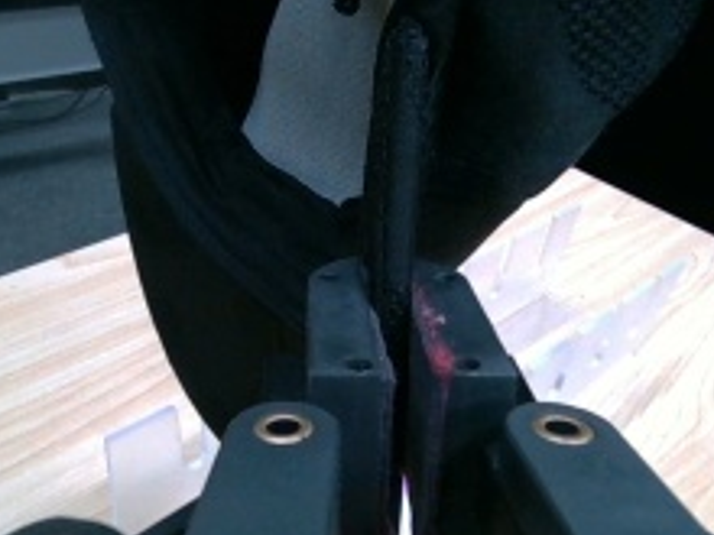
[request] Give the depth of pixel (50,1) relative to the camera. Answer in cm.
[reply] 162.6 cm
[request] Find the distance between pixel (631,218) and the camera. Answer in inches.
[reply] 21.3 in
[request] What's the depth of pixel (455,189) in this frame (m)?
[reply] 0.118 m
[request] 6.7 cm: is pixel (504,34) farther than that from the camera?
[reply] yes
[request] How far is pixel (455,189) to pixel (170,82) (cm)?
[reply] 5.5 cm
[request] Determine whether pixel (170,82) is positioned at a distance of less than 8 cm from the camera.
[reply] no
